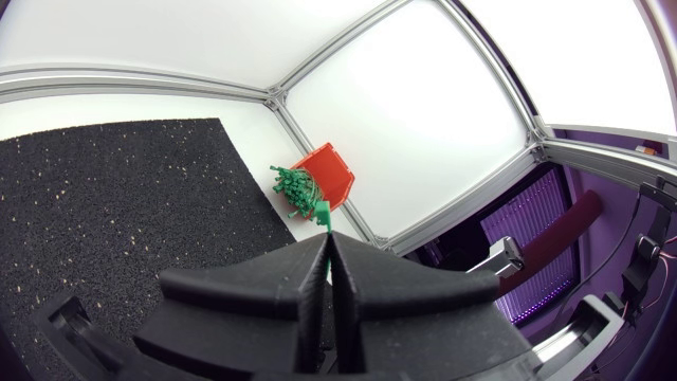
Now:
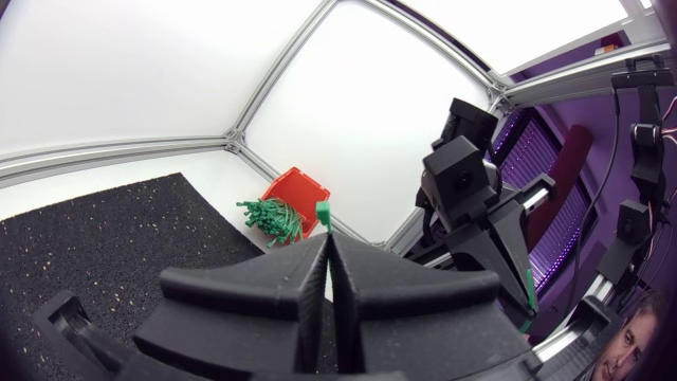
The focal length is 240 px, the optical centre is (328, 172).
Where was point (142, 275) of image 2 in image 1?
[162, 220]
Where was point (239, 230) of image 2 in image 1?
[264, 192]
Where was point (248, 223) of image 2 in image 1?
[275, 188]
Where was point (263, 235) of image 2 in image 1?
[287, 204]
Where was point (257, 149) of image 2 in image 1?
[295, 113]
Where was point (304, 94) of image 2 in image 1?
[357, 75]
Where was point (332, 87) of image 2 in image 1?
[387, 77]
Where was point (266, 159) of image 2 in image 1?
[301, 125]
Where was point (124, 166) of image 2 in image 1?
[162, 98]
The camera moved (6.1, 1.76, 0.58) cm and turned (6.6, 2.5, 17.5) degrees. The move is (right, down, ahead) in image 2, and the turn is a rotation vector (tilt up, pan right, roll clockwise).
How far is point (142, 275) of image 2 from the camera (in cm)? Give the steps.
Same point in image 1: (162, 220)
Lens distortion: too large to triangulate
Estimated depth ≈ 24.4 cm
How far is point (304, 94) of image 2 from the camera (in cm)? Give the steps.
Same point in image 1: (357, 75)
Lens distortion: too large to triangulate
Estimated depth ≈ 80.7 cm
